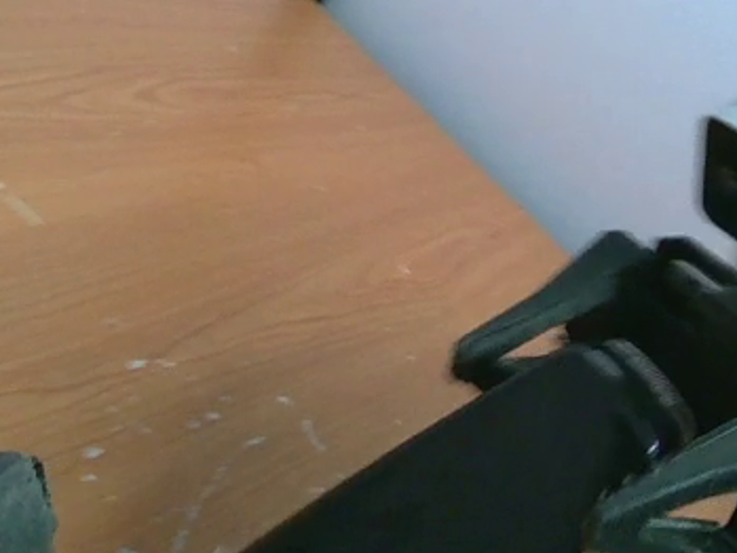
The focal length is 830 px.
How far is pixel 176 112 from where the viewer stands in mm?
582

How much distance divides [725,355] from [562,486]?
7.6 cm

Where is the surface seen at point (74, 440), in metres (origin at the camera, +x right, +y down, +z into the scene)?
(-0.123, 0.068, 0.364)

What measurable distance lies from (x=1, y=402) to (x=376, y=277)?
278 mm

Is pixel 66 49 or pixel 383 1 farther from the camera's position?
pixel 383 1

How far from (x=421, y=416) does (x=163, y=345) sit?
0.162 metres

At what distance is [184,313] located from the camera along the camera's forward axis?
17.80 inches

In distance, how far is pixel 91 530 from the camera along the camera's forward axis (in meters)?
0.341

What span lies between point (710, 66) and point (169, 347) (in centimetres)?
55.7

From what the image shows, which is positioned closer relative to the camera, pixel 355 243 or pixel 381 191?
pixel 355 243

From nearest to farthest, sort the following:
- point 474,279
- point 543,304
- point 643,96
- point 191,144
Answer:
1. point 543,304
2. point 191,144
3. point 474,279
4. point 643,96

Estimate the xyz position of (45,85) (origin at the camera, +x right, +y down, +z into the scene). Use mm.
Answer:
(-202, -120, 521)

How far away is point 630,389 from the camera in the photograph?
0.751 feet

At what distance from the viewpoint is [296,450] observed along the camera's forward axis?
430mm

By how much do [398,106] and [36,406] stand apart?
535 millimetres

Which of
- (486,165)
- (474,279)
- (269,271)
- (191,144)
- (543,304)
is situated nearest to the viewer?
(543,304)

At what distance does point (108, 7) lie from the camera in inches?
24.81

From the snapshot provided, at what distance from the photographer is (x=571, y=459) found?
22.1 centimetres

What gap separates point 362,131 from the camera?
0.727 metres

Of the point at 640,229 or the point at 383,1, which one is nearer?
the point at 640,229

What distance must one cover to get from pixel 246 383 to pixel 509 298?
11.48 inches

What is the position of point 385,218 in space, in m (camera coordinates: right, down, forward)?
(0.014, -0.046, 0.645)

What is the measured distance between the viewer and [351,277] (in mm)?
562
